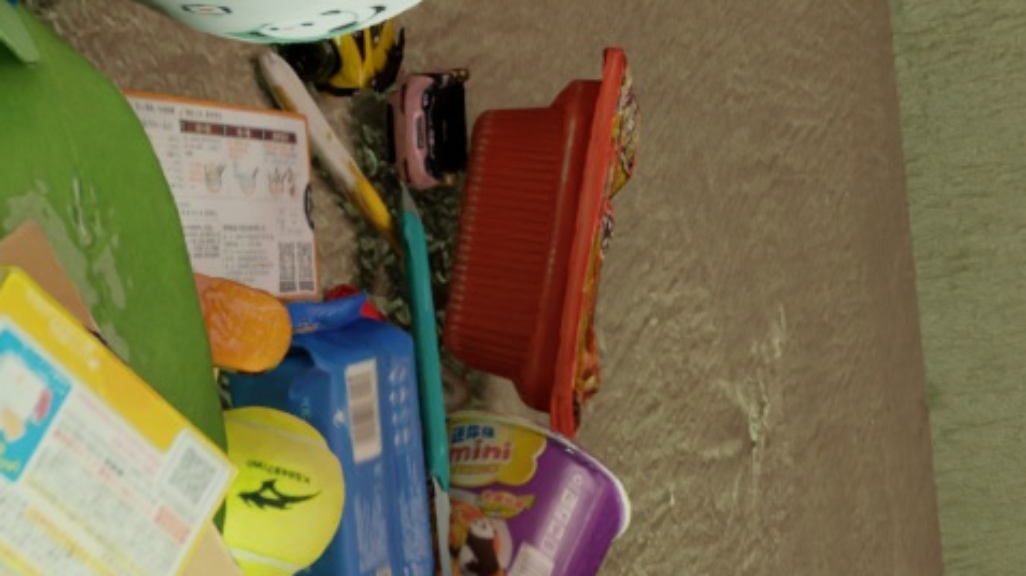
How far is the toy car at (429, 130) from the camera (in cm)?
94.6
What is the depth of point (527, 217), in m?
0.92
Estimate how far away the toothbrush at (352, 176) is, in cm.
88.3
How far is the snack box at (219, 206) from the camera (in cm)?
73.6
